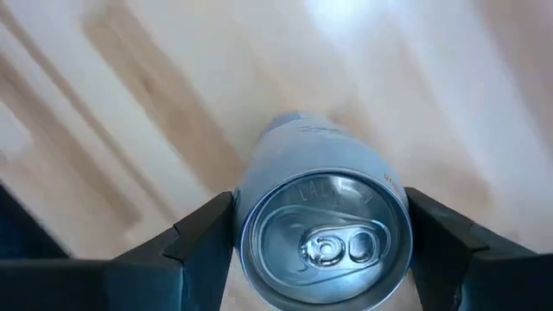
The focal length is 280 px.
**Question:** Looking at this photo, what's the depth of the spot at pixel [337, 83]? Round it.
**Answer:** It's 19 centimeters away.

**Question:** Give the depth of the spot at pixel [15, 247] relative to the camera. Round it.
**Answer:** About 24 centimeters.

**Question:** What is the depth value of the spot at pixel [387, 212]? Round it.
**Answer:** Roughly 9 centimeters from the viewpoint.

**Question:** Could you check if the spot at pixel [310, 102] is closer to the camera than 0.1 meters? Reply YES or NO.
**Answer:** NO.

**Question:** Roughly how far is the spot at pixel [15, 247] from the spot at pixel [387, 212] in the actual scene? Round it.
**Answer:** I get 31 centimeters.

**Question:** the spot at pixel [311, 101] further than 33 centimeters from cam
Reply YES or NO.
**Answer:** NO.

